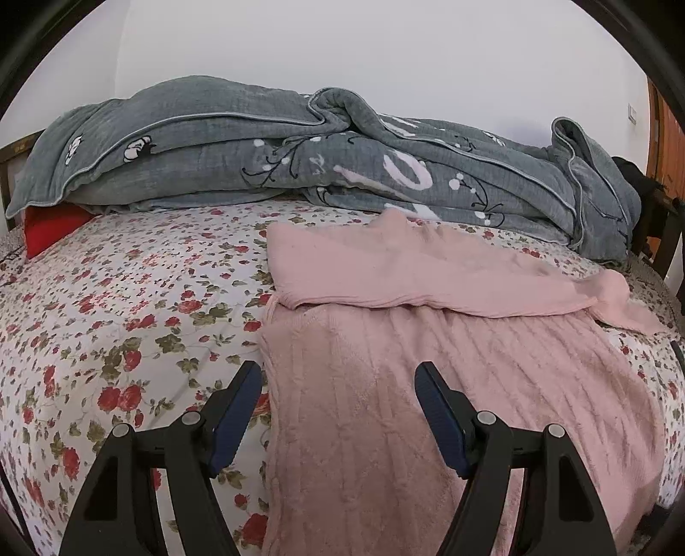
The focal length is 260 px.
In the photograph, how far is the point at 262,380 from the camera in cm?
15.4

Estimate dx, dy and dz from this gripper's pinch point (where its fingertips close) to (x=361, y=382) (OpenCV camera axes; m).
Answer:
(0.014, 0.015, 0.016)

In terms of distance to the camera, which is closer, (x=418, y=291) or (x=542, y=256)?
(x=418, y=291)

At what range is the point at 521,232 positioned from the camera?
44.5 cm

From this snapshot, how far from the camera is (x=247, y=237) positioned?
0.335 meters

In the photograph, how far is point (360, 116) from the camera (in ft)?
1.337

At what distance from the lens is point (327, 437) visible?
0.388ft

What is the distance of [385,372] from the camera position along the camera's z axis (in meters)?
0.154

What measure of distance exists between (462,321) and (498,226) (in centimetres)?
36.3

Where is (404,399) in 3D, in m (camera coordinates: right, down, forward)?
(0.038, 0.058, 0.140)

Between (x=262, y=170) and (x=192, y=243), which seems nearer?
(x=192, y=243)

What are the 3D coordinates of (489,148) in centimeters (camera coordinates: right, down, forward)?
(33.4, -33.0, 44.2)

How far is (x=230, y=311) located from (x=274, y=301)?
0.131ft

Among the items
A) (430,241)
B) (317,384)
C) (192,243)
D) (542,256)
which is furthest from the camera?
(542,256)

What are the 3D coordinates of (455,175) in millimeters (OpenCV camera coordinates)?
(215, -225, 414)

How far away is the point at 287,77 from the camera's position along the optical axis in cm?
53.9

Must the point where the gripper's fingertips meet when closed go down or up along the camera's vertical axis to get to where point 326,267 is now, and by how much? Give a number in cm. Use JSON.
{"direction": "up", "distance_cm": 6.1}

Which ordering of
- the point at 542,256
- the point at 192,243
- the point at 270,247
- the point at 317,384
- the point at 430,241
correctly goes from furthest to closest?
1. the point at 542,256
2. the point at 430,241
3. the point at 192,243
4. the point at 270,247
5. the point at 317,384

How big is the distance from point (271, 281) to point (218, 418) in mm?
193

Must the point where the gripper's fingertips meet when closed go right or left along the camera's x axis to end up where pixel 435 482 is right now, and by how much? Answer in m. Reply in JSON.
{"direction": "right", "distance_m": 0.049}

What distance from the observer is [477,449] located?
61 millimetres

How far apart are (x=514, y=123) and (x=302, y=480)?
1.008m

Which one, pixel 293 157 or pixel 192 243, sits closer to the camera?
pixel 192 243

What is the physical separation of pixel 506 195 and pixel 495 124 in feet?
1.393

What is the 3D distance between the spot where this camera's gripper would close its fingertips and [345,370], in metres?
0.024

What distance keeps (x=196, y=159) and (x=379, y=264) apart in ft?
1.248

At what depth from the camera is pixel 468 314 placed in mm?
207
